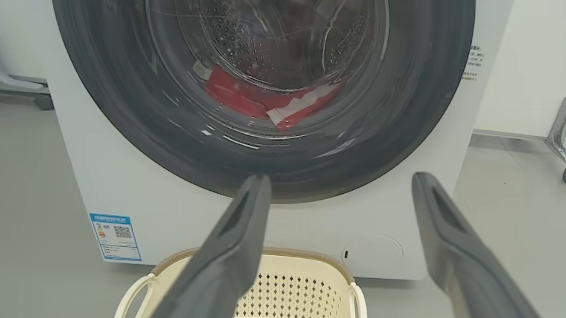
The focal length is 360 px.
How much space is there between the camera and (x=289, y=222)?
54.4cm

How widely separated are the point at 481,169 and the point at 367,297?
544 millimetres

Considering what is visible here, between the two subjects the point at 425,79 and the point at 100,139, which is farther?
the point at 100,139

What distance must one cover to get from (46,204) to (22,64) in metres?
0.414

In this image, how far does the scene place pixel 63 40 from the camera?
1.319 ft

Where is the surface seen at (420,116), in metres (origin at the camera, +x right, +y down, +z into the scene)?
(0.154, -0.047, 0.387)

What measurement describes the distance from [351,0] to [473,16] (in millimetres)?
140

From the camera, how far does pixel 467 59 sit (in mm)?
343

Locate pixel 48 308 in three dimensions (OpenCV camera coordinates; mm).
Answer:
(-329, 211, 573)

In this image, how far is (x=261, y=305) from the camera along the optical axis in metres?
0.542

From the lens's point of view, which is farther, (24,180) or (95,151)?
(24,180)

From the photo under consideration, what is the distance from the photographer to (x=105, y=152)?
1.661 ft

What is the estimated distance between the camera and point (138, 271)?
63.4 cm

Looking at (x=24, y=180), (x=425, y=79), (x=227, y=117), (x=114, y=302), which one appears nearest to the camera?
(x=425, y=79)

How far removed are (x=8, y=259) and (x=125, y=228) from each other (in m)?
0.214

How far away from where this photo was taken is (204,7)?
1.414ft

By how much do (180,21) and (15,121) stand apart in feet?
2.491

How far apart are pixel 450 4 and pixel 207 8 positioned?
279mm

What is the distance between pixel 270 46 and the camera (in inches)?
18.17

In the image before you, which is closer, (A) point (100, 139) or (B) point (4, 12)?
(A) point (100, 139)

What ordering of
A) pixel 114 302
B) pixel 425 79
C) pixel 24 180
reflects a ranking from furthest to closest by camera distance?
pixel 24 180
pixel 114 302
pixel 425 79

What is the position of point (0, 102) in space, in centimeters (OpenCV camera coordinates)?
(-74.6, -15.3, 103.2)

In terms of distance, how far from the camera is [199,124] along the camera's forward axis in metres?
0.453
